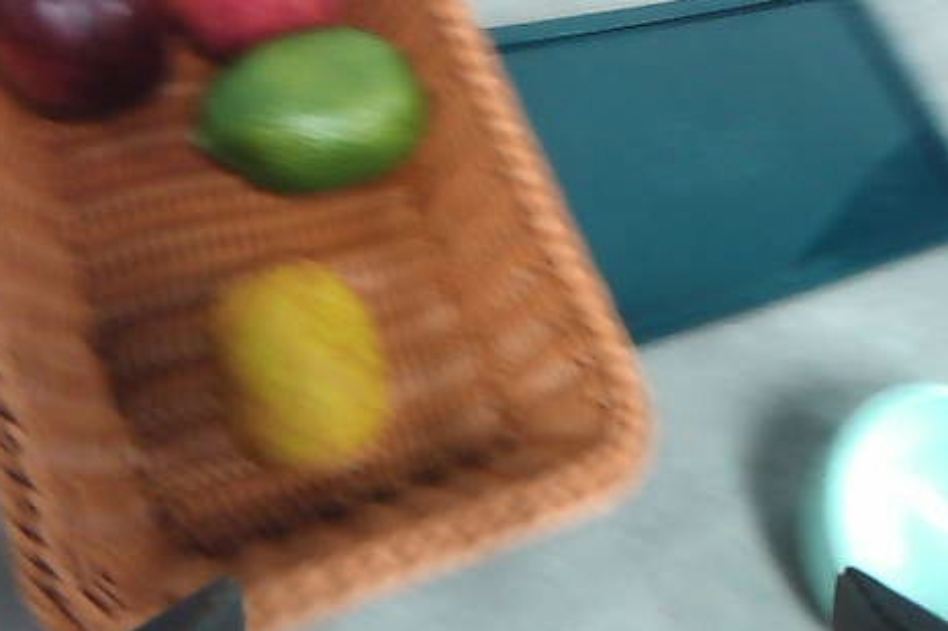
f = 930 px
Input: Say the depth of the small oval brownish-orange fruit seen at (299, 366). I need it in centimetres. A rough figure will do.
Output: 29 centimetres
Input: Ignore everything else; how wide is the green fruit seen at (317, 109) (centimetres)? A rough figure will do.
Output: 5 centimetres
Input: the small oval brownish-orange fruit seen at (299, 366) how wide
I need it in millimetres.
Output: 50 millimetres
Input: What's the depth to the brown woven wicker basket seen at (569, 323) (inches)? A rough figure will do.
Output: 13 inches
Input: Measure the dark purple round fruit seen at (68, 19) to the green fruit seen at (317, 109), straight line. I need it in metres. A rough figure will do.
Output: 0.08 metres
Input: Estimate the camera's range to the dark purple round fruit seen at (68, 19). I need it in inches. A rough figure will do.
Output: 12 inches
